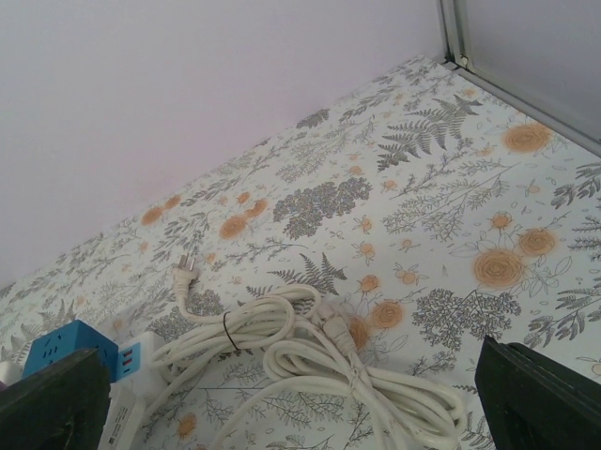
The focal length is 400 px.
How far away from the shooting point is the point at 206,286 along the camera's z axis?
19.20 inches

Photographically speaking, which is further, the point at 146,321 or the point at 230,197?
the point at 230,197

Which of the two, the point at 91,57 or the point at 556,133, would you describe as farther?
the point at 91,57

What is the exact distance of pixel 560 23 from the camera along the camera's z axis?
0.43m

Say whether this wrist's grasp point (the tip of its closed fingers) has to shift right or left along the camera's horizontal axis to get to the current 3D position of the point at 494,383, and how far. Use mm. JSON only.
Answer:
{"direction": "right", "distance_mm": 45}

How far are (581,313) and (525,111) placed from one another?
0.27m

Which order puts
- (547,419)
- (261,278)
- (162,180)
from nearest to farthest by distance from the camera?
(547,419), (261,278), (162,180)

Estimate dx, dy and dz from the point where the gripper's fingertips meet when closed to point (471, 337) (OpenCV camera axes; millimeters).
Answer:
(138, 57, 231)

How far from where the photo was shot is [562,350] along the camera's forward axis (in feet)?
0.97

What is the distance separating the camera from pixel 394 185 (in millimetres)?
475

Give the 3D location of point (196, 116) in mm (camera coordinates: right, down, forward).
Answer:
(-156, -162, 601)

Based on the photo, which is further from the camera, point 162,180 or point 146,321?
point 162,180

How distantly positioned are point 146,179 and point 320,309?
1.359ft

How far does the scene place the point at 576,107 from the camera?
46.7cm

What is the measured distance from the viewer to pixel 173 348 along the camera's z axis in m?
0.41

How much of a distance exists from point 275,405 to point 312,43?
0.48 m

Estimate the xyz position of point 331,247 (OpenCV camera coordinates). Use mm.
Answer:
(34, 26, 449)

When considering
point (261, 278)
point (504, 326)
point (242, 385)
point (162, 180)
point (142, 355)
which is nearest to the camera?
point (504, 326)

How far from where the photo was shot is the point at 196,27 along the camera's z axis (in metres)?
0.52

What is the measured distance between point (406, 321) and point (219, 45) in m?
0.43

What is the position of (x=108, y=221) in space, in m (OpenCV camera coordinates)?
(-0.322, -0.006, 0.667)

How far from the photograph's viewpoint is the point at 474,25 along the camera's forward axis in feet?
1.90

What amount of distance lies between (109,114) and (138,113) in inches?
1.53

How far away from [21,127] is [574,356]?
26.22 inches

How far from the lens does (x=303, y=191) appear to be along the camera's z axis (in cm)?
53.2

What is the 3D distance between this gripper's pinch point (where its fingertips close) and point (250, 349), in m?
0.33

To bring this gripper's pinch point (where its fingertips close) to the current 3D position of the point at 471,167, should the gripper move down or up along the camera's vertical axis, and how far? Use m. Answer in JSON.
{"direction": "up", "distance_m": 0.098}
